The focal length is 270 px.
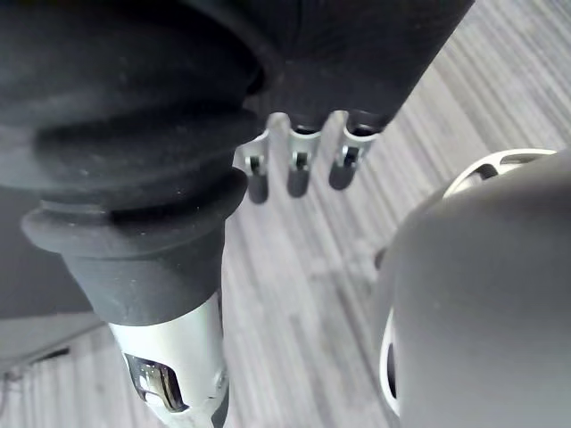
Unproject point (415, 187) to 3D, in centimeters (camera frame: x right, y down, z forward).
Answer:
(29.4, -8.2, 58.3)

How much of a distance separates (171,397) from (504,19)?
869 mm

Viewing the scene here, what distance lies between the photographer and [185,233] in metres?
0.060

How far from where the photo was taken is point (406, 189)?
0.590 m

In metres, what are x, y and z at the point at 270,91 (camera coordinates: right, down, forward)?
(-0.002, -0.038, 0.077)

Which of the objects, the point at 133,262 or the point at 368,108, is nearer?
the point at 133,262

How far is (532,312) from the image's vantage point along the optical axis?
0.142 metres

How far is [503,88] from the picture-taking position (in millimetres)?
546

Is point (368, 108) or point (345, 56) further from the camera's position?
point (368, 108)

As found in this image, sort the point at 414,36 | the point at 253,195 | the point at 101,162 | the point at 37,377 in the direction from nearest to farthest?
the point at 101,162, the point at 414,36, the point at 253,195, the point at 37,377

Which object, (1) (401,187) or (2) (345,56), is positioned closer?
(2) (345,56)

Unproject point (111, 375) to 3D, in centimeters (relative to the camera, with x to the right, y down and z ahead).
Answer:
(-55.4, 49.6, 89.3)

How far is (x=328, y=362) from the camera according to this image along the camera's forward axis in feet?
1.975

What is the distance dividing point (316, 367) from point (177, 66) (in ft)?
2.205

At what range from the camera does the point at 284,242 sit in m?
0.693

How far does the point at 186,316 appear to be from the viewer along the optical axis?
0.248ft

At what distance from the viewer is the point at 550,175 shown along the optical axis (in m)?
0.109

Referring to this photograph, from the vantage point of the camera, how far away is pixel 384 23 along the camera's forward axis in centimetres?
6.2

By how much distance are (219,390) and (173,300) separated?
0.049 m

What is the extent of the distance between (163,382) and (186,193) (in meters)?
0.061

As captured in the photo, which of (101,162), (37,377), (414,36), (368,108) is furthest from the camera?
(37,377)

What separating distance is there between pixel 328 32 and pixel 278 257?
2.109 ft

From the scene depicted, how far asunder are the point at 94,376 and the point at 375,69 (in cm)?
122.1
